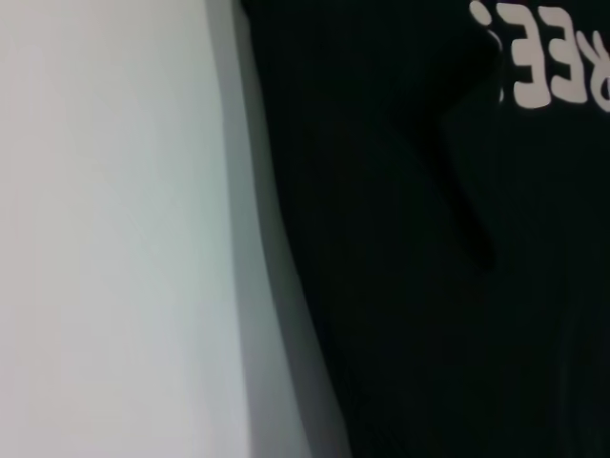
Does the gap between the lens and the shirt at pixel column 429, row 267 exceed 44 centimeters? Yes or no?
No.
Does the gap between the lens and pixel column 101, row 211 exceed 40 centimeters? Yes or no?
No.
Does the gap between the lens and pixel column 524, row 156 exceed 20 centimeters? Yes or no?
Yes.
Does the gap between the lens and pixel column 492, row 276 exceed 50 centimeters? Yes or no?
No.
Does the gap between the lens and pixel column 27, row 47 exceed 30 centimeters? Yes or no?
No.
